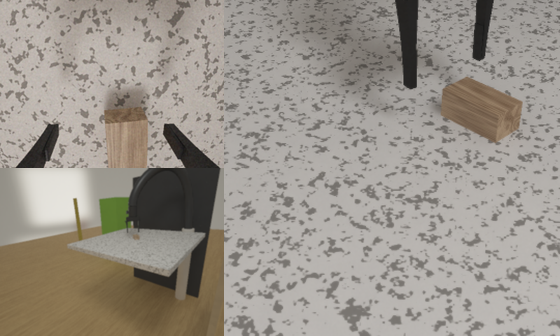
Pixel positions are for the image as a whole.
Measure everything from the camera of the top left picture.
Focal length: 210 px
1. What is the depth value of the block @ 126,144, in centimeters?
The camera is 16 cm from the block @ 126,144.
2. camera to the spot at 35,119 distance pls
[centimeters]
Its depth is about 18 cm.
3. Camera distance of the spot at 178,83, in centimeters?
Maybe 18 cm.
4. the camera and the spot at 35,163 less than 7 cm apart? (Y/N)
N
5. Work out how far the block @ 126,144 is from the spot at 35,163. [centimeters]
That's roughly 9 cm.
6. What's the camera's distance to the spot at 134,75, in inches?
It's about 7 in away.
